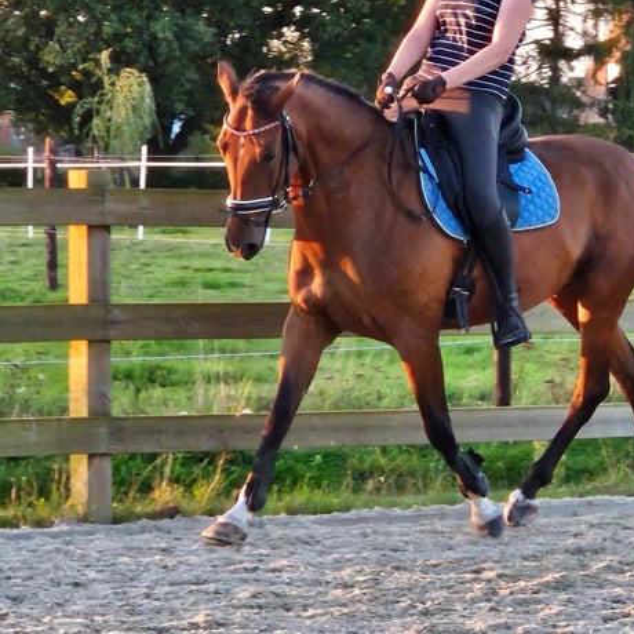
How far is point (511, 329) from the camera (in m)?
9.99
